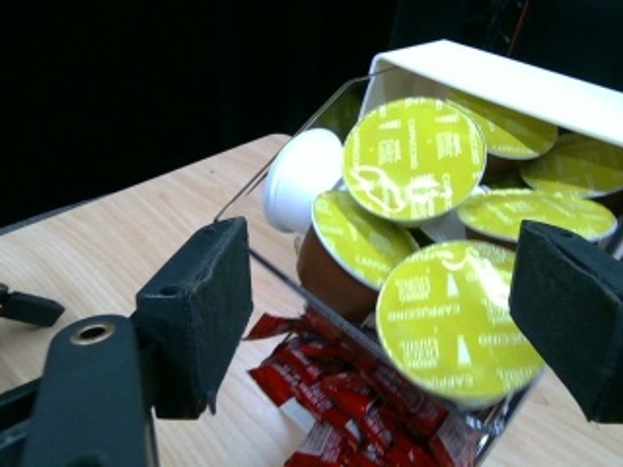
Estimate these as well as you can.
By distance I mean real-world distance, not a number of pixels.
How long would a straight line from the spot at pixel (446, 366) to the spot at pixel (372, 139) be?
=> 3.4 inches
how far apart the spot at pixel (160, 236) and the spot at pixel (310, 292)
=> 13.6 inches
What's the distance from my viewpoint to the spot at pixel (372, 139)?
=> 6.3 inches
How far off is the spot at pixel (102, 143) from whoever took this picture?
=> 50.8 inches
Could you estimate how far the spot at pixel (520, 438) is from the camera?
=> 12.2 inches
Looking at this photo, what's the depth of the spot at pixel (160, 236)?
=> 18.4 inches
